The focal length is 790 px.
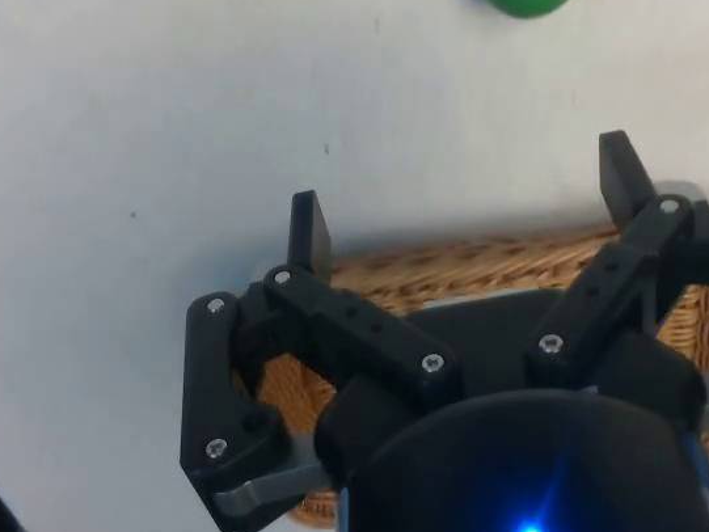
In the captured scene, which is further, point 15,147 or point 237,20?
point 15,147

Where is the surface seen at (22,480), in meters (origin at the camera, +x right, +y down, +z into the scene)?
(-0.239, 0.155, 0.577)

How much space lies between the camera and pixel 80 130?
16.05 inches

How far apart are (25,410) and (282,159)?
0.264 meters

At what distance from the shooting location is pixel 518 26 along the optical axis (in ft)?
1.221

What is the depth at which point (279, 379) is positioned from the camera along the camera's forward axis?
46.3cm

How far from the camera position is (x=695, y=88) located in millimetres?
390

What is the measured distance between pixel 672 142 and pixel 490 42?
0.110 metres

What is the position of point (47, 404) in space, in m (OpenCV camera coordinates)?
(-0.202, 0.091, 0.529)

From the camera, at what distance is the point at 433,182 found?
42.3cm

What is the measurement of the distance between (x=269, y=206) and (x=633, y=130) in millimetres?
192

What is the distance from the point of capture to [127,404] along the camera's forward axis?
528 millimetres

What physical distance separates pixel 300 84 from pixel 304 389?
195 mm

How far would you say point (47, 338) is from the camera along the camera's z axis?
1.621ft

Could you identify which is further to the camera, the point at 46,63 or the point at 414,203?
the point at 414,203

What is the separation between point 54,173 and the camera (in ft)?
1.387

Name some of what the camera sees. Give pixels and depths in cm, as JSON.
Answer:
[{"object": "woven wicker basket", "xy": [465, 258], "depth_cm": 40.5}]

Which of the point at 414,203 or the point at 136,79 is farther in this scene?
the point at 414,203
